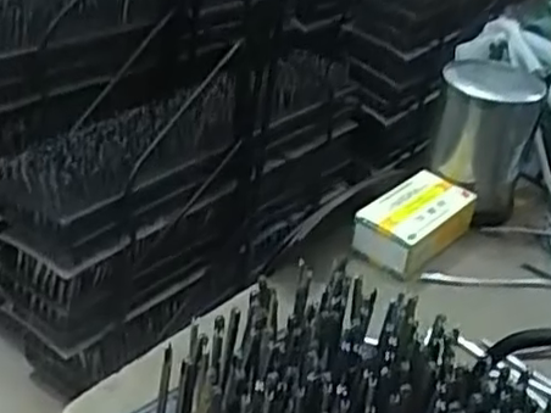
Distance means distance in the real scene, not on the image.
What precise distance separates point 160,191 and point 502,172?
482 mm

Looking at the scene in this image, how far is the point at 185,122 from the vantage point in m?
1.02

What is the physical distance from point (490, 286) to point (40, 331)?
0.62m

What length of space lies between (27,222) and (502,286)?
0.56 m

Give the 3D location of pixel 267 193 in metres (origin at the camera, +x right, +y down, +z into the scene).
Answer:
(-0.011, -0.019, 1.140)

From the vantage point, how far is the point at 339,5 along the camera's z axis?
1.28 meters

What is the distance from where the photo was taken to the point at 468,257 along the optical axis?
60.0cm

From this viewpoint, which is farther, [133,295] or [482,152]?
[133,295]

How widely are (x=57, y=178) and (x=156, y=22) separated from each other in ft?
0.95

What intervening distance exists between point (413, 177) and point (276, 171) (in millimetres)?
539

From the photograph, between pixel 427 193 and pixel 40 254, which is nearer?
pixel 427 193

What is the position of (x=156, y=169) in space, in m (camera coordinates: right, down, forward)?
(-0.144, -0.044, 0.969)

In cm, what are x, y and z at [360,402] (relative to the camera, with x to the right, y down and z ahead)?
(3.3, 7.7, 31.2)

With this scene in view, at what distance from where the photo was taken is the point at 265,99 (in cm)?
107.1

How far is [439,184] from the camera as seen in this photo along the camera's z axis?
60.4 cm

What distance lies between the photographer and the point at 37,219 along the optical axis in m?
0.92

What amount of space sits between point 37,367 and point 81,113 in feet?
1.13

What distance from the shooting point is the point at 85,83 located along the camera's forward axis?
102.7cm

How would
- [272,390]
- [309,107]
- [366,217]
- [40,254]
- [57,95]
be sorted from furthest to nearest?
[309,107] > [57,95] > [40,254] > [366,217] > [272,390]

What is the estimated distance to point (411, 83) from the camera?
4.205ft

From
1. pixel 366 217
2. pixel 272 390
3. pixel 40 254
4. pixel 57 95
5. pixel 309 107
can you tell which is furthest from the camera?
pixel 309 107

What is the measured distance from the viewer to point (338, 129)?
1205mm
